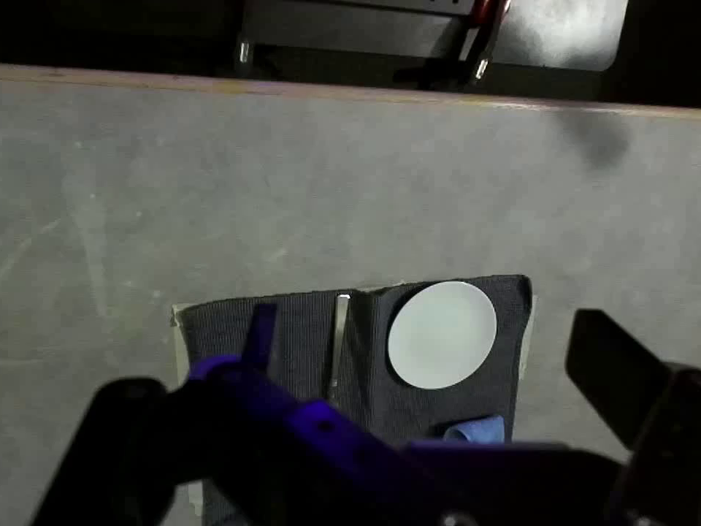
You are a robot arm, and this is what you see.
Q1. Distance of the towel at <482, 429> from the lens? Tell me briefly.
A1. 689 mm from the camera.

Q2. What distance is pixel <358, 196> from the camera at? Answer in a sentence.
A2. Pixel <358, 196> sits about 572 mm away.

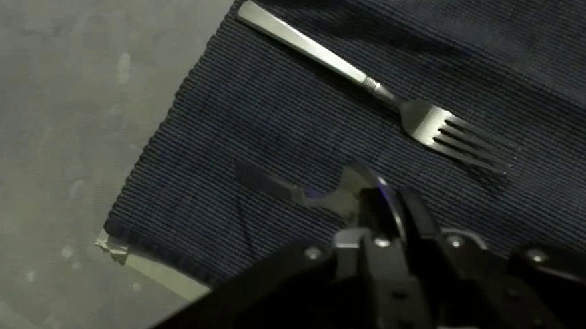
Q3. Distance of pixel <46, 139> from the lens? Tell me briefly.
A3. 338 mm from the camera.

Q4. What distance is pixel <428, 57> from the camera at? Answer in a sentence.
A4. Pixel <428, 57> sits about 310 mm away.

